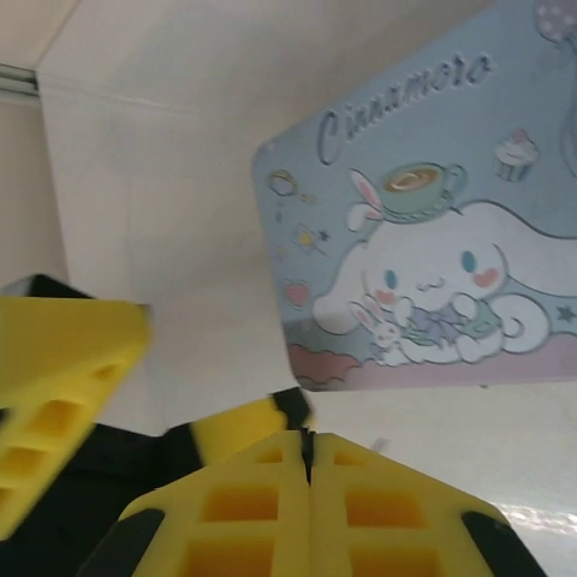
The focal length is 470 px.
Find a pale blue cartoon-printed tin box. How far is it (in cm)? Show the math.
Pixel: (477, 219)
Edge pixels: (465, 25), (481, 383)
Size in pixels = sqrt((481 - 465)^2 + (383 - 25)^2) = 358 px
True size ≈ 12.8 cm
Distance from the camera = focal length * true size / size in pixels = 470 * 12.8 / 358 = 16.8 cm
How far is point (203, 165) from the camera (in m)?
0.402
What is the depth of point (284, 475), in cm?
7.3
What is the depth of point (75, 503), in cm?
16.2
